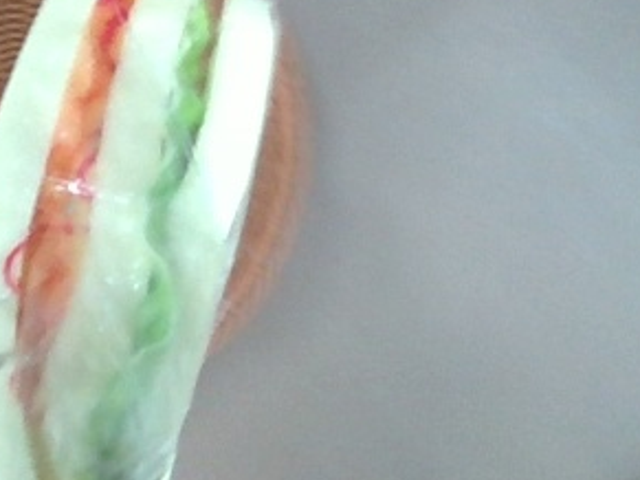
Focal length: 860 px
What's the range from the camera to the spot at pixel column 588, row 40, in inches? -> 17.6 in.
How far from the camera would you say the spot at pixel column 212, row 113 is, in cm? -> 15.9 cm.
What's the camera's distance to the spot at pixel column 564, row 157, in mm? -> 467 mm.
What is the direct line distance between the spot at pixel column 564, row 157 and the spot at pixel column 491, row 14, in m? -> 0.085 m.
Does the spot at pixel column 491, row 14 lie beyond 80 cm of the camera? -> Nope.
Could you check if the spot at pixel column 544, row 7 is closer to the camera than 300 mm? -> Nope.
